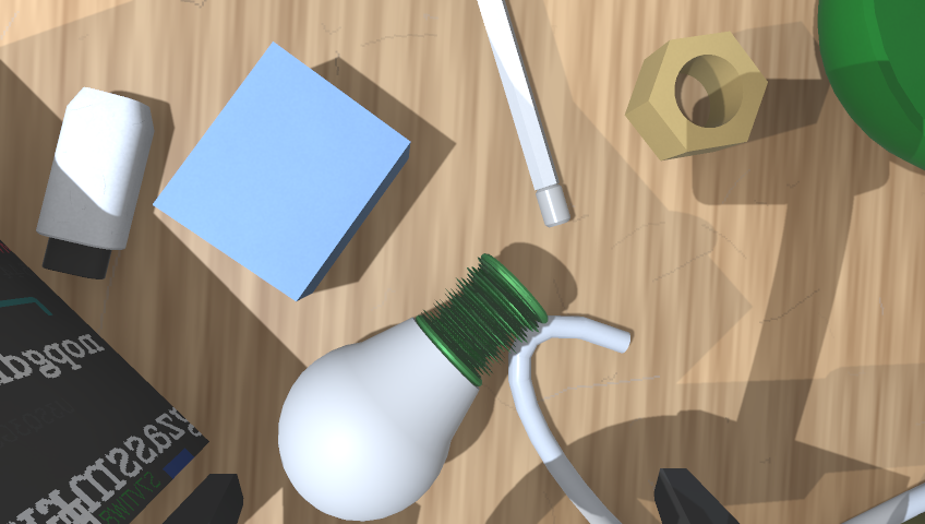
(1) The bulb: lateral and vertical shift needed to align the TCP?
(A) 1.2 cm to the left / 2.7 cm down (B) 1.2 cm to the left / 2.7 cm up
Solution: B
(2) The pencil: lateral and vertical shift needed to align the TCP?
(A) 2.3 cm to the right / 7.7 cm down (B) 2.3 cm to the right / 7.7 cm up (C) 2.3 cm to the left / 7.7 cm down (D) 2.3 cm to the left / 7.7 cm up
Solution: B
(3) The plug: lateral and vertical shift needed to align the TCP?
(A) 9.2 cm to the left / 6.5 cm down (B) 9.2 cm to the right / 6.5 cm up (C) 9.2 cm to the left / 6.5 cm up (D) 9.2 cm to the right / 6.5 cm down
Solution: C
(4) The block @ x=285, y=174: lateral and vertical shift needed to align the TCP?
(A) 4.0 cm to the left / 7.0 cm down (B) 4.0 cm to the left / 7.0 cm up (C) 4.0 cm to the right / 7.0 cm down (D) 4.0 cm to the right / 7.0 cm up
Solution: B
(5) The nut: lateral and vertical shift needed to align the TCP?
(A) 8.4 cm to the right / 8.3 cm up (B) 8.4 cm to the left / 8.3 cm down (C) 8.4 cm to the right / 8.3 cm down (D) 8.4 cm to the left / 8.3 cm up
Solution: A
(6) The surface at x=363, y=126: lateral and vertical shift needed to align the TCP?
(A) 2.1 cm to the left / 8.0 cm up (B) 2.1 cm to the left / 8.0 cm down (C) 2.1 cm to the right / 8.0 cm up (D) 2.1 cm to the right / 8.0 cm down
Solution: A
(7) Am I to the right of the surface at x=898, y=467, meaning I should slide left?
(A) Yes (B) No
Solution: B
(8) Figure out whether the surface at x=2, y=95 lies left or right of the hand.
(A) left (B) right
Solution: A
